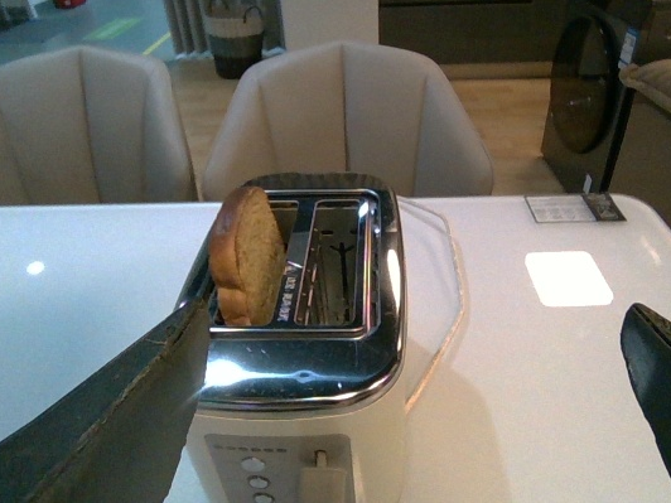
Query: To get my fingers lined up with the bread, which way and how far do I move sideways?
(a) right 3.7 in (b) left 3.7 in
Result: b
Query: Left/right offset of the toaster with respect to the end effector?
(a) right 1.9 in (b) left 1.9 in
Result: b
Query: how far ahead of the gripper tips is the bread along its axis
(a) 1.9 in (b) 3.9 in (c) 7.8 in (d) 1.0 in
Result: c
Query: Need depth of the toaster from the camera.
(a) 10.4 in (b) 6.1 in
Result: a
